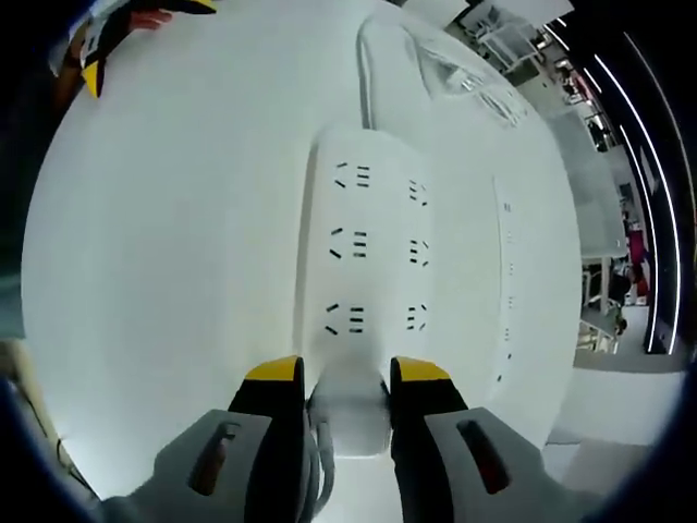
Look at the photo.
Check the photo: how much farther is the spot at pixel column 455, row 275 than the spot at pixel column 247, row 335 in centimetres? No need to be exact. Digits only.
7
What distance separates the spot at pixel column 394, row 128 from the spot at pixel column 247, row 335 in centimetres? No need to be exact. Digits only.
22
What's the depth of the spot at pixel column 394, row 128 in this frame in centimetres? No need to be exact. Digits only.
19
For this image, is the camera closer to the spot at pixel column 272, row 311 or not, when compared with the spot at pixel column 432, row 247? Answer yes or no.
Yes.
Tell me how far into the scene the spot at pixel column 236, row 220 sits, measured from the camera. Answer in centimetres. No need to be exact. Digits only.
14
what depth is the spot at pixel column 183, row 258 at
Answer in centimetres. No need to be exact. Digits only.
13
